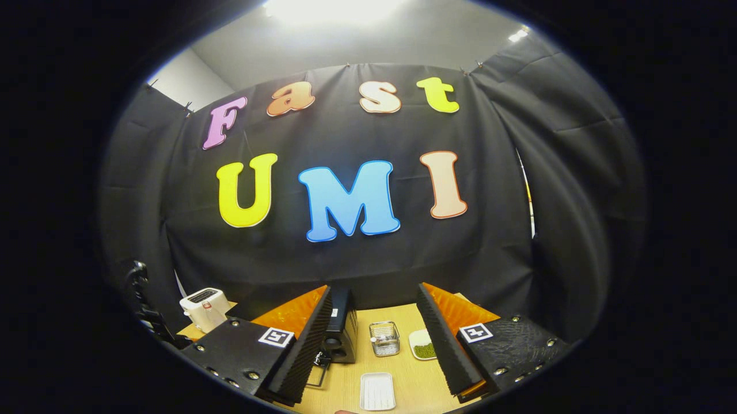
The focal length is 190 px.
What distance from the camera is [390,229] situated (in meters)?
0.655

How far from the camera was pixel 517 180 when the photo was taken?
0.607m

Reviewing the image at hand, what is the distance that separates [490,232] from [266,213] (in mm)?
900

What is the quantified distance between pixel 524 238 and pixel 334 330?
0.817m

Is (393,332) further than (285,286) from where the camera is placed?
No

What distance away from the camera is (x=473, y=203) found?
670mm

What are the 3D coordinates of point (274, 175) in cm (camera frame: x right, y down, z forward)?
(-36.7, -15.7, 62.3)

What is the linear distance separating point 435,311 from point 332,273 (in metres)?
0.594

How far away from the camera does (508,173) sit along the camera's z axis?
621 mm

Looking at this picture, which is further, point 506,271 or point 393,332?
point 506,271

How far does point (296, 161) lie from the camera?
0.633 m

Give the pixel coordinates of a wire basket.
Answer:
(384, 338)

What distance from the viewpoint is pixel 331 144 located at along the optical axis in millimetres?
648

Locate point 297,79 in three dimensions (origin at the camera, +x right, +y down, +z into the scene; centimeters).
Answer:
(-37.1, -76.2, 64.6)

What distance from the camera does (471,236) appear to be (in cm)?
65.9

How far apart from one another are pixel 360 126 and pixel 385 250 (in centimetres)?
55.3

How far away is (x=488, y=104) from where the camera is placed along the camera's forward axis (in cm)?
63.9
